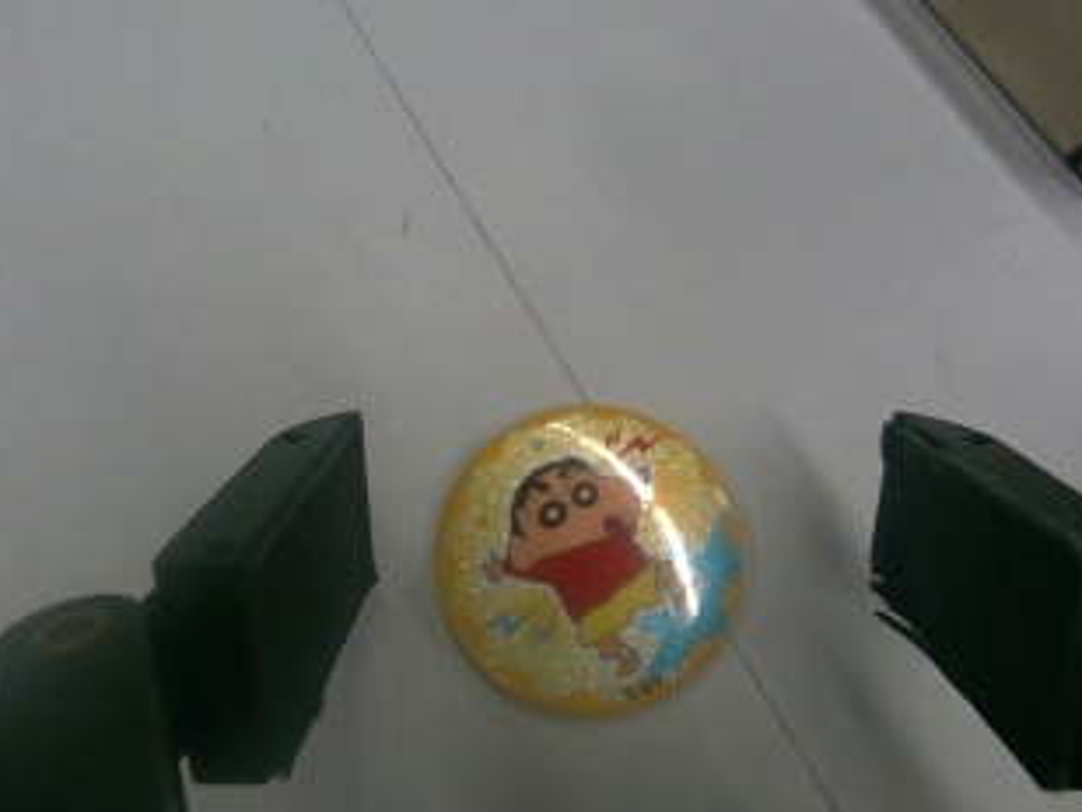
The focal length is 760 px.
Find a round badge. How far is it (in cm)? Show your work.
Location: (590, 540)
Edges: (590, 407), (590, 712)
Apparent size = 712 - 407 = 305 px
True size ≈ 4.3 cm
Distance = focal length · true size / apparent size = 760 · 4.3 / 305 = 10.7 cm
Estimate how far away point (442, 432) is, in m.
0.121
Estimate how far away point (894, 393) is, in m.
0.122
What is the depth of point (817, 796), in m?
0.105
